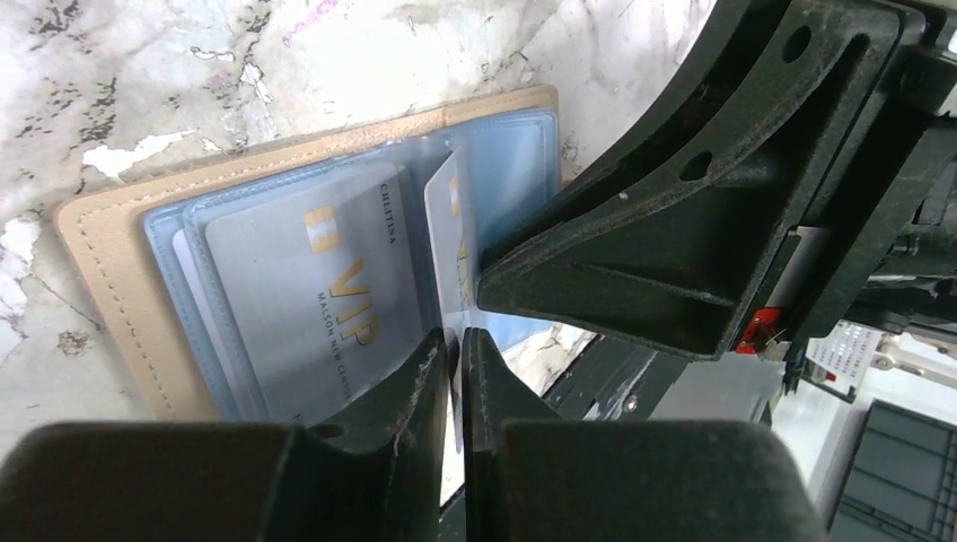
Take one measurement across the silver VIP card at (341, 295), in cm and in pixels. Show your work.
Physical size ≈ 5.2 cm
Endpoints: (239, 329), (412, 272)
Apparent size = √((412 − 239)² + (329 − 272)²) = 182 px
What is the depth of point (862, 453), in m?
2.180
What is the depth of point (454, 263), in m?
0.145
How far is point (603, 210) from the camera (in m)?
0.142
